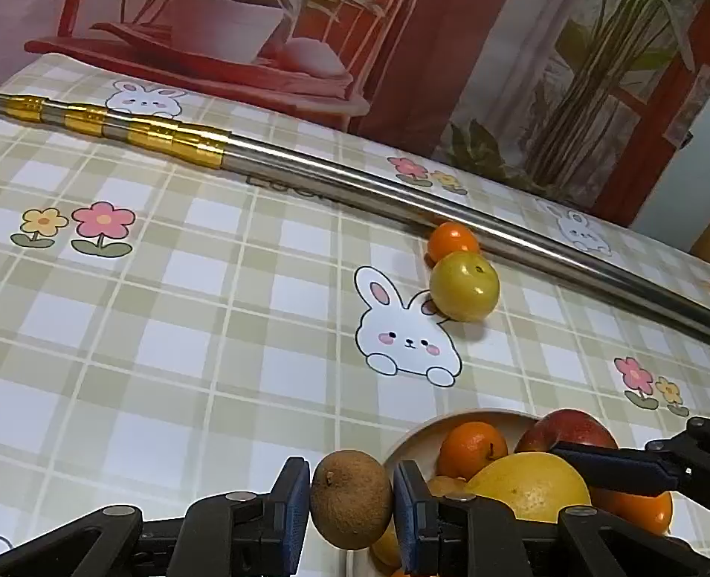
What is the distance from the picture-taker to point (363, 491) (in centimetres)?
12.8

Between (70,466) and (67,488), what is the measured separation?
0.01m

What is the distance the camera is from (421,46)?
2.233 feet

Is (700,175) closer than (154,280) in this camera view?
No

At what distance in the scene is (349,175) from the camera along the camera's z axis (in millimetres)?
424

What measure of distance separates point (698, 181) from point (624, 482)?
117.5cm

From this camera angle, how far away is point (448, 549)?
0.09m

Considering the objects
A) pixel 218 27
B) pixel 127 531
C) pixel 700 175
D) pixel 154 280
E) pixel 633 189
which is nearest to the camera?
pixel 127 531

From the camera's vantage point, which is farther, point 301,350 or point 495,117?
point 495,117

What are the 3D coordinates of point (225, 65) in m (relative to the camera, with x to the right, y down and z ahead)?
(-0.166, -0.293, 0.667)

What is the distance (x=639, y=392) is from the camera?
39.7 centimetres

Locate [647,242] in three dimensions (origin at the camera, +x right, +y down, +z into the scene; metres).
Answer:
(0.381, -0.067, 0.650)

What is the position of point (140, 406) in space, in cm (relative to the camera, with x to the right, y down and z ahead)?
(-10.2, 5.5, 24.5)

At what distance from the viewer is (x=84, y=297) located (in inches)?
11.04

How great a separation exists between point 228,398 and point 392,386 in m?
0.10

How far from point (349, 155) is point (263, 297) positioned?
228 millimetres

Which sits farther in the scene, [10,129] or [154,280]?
[10,129]

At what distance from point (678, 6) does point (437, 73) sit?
0.39m

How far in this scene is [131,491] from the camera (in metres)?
0.21

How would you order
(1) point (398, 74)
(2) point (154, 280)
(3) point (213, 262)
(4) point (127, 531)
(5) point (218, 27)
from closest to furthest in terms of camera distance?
(4) point (127, 531) → (2) point (154, 280) → (3) point (213, 262) → (5) point (218, 27) → (1) point (398, 74)

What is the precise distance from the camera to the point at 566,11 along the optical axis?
646mm

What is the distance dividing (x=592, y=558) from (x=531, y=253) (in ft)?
1.34

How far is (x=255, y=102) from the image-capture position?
0.71m
